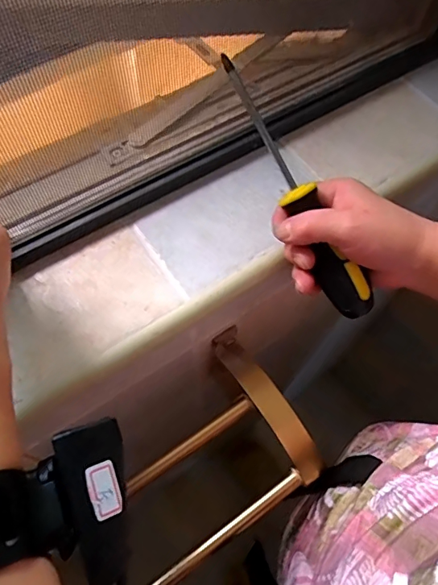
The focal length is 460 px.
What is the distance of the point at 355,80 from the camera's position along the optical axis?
419 mm

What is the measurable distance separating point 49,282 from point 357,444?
0.32 meters

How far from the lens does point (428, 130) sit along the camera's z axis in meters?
0.41

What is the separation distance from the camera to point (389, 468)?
12.83 inches

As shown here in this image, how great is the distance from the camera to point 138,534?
3.452ft

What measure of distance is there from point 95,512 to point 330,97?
1.243ft

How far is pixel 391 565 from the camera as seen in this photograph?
24.6 centimetres

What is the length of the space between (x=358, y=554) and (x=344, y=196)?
0.22 meters

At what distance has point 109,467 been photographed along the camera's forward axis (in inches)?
8.57

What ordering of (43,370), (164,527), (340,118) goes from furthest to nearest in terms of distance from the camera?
(164,527), (340,118), (43,370)

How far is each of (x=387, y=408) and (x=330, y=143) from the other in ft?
3.09

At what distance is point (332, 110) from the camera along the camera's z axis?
41.9 cm

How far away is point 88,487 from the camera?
209mm

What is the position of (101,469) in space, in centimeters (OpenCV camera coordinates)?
(-5.5, 8.3, 21.6)

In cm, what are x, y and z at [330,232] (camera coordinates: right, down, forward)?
(7.1, -3.8, 29.2)

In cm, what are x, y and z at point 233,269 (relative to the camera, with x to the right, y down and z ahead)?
(1.1, -1.7, 34.1)

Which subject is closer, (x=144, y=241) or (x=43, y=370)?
(x=43, y=370)

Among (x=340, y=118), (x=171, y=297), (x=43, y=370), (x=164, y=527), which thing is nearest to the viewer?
(x=43, y=370)

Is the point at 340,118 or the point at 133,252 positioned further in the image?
the point at 340,118

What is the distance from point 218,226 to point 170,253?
44mm

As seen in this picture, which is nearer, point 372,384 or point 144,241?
point 144,241

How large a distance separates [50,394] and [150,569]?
36.43 inches

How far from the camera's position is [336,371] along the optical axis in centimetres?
118.2
